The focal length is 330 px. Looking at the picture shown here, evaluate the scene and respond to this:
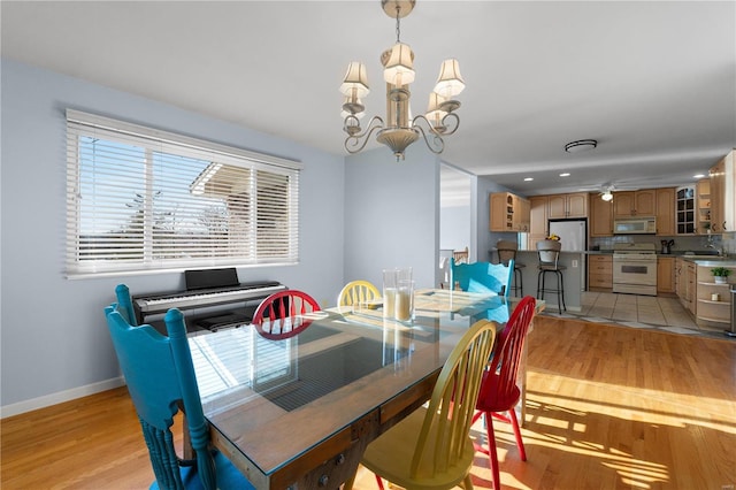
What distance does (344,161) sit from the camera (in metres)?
4.43

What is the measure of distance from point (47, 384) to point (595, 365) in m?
4.41

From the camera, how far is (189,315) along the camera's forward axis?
2660mm

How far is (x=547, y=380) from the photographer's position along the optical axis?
274cm

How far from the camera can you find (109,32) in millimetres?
1851

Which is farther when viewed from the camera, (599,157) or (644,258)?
(644,258)

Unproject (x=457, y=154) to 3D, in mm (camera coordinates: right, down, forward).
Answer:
(1192, -1207, 4371)

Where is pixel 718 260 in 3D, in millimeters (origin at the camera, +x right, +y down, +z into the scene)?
(4619, 205, 4312)

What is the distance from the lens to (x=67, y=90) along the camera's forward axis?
91.6 inches

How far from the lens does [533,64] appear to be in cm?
217

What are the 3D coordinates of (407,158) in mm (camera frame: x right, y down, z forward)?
(475, -1038, 3910)

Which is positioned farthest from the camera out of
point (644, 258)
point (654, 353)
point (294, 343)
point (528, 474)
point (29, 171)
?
point (644, 258)

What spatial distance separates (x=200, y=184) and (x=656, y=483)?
3.72 m

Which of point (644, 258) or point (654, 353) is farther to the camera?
point (644, 258)

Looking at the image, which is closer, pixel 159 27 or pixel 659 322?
pixel 159 27

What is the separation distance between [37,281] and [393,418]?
2662mm

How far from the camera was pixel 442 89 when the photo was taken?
1.44 meters

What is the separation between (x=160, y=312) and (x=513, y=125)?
3.57 meters

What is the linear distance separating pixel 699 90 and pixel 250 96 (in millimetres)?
3491

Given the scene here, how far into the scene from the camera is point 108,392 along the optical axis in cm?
249

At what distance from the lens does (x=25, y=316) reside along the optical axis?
7.17ft

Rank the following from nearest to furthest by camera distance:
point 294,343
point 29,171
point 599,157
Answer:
point 294,343
point 29,171
point 599,157

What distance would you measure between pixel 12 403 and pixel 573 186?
8.56 meters
